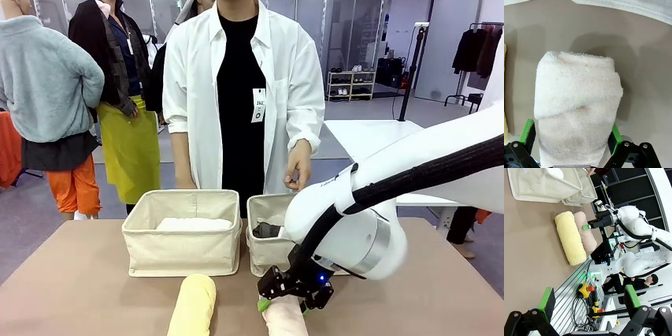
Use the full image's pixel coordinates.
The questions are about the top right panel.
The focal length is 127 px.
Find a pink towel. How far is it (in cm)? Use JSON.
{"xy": [578, 90], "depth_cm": 8.6}
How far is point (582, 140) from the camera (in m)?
0.095
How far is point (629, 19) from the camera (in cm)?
11.0
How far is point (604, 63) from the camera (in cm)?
9.2
